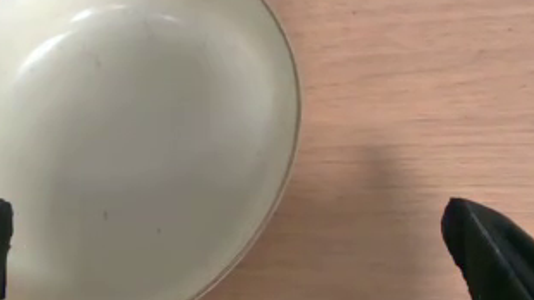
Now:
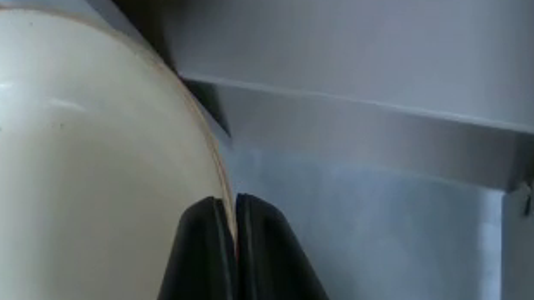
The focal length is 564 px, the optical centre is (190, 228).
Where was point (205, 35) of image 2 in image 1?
hidden
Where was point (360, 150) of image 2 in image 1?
out of view
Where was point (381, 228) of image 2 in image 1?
out of view
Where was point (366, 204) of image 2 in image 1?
out of view
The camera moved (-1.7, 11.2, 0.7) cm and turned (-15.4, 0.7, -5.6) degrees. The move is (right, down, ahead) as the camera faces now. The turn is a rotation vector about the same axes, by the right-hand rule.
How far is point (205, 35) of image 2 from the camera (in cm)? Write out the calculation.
Same point in image 1: hidden, so can't triangulate
Estimated depth ≈ 57.1 cm
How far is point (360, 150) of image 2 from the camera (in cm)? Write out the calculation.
Same point in image 1: out of view, so can't triangulate
Estimated depth ≈ 76.7 cm
